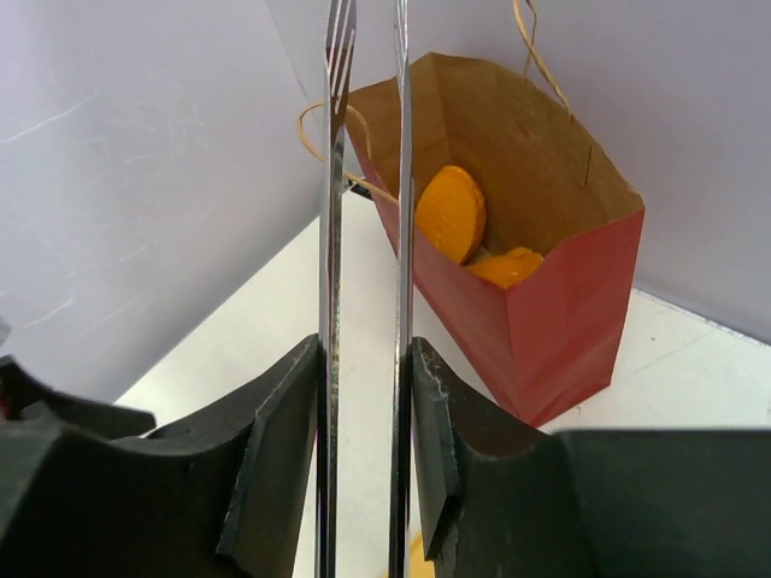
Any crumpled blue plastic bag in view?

No

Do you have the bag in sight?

Yes

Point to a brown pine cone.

Not visible

